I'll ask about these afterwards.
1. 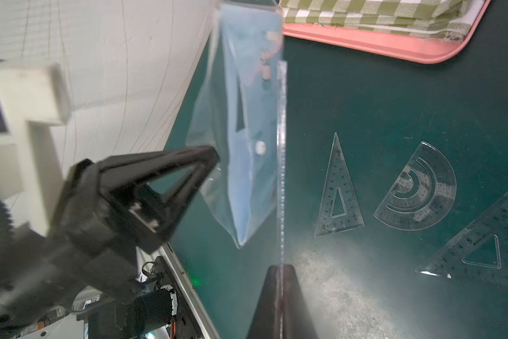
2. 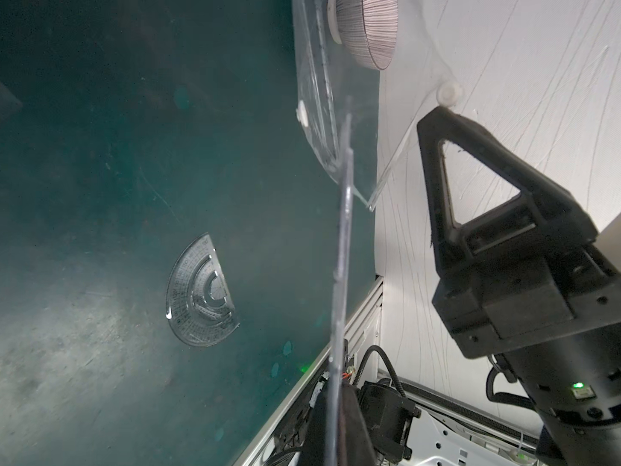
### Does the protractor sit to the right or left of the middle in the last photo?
left

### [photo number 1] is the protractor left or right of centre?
right

